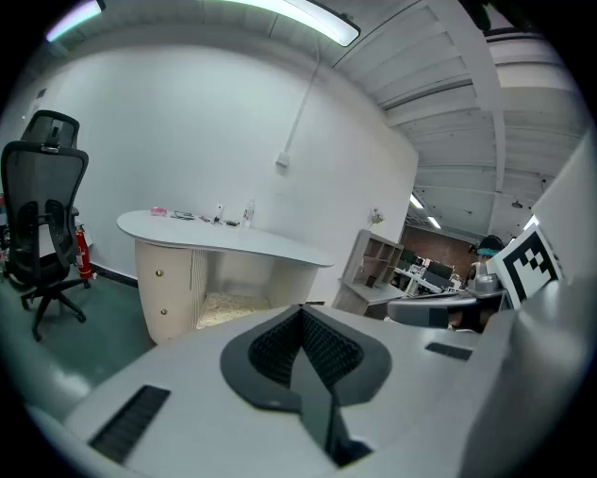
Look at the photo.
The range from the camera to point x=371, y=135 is 1.220 meters.
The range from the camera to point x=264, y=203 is 1.012 meters.
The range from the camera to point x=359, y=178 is 1.292 meters.
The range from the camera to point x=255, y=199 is 0.978 meters.
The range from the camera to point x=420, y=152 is 1.560 meters.
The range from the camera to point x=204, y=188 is 0.819 meters.
